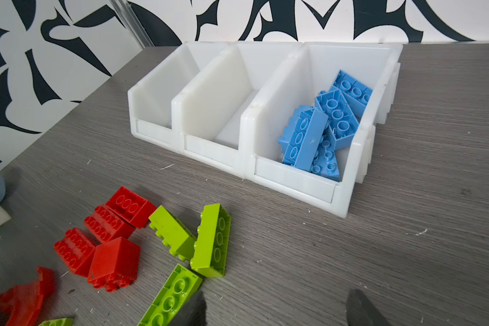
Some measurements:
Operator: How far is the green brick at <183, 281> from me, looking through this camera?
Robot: Approx. 22.5 cm.
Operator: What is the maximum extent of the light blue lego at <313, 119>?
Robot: Approx. 6.3 cm.
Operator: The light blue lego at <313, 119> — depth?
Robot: Approx. 23.8 cm.
